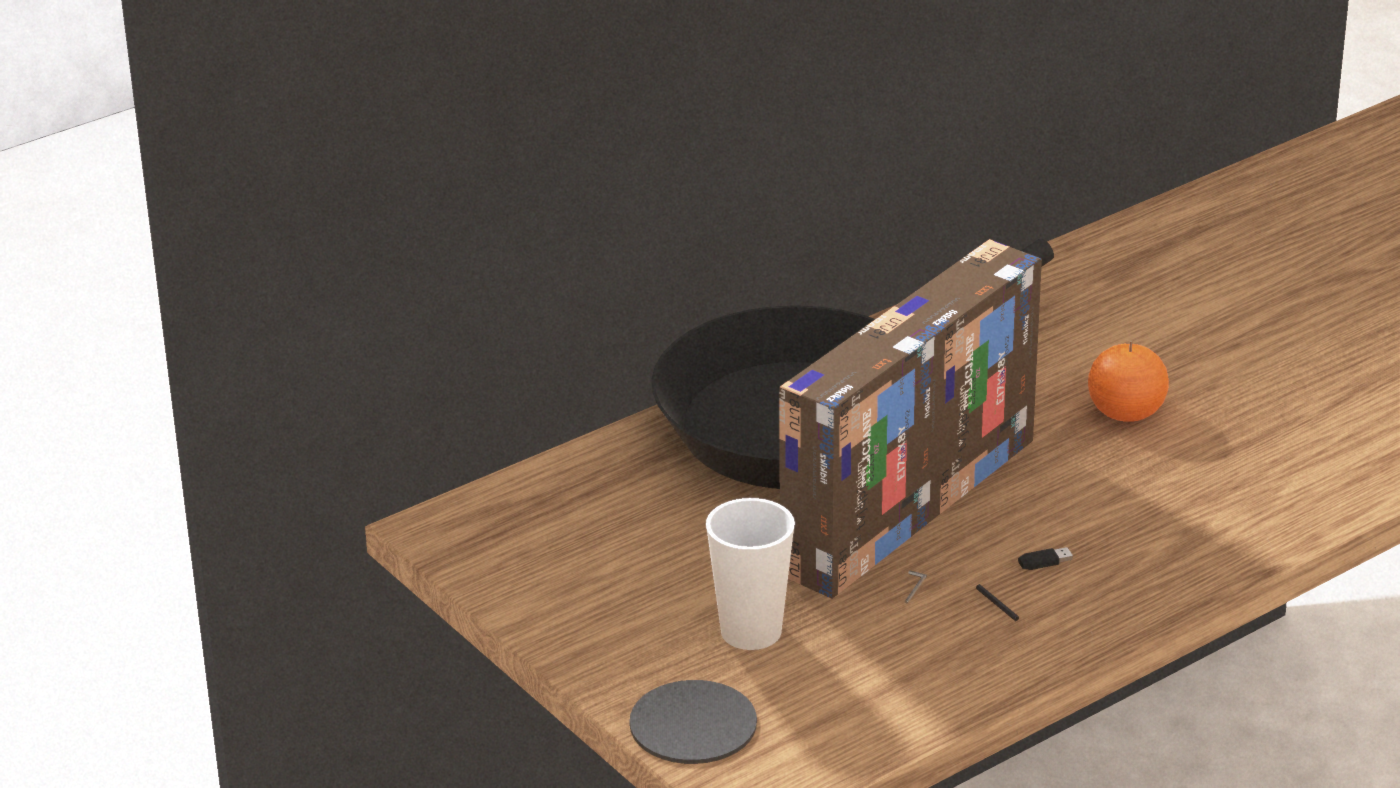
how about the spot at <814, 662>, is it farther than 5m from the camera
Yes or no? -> no
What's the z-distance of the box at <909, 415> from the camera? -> In camera coordinates, the box at <909, 415> has a depth of 2.52m.
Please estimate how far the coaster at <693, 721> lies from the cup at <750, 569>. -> The vector from the coaster at <693, 721> to the cup at <750, 569> has a length of 0.12m.
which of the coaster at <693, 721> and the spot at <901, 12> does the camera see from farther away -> Comparing the coaster at <693, 721> with the spot at <901, 12>, the object at greater depth is the spot at <901, 12>.
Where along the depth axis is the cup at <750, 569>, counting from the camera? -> The cup at <750, 569> sits 2.41m from the camera.
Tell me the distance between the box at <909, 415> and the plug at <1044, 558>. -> The segment joining the box at <909, 415> and the plug at <1044, 558> has a length of 0.16m.
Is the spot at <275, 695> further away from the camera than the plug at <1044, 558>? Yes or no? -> yes
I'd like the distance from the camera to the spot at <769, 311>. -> From the viewpoint of this photo, the spot at <769, 311> is 2.80m away.
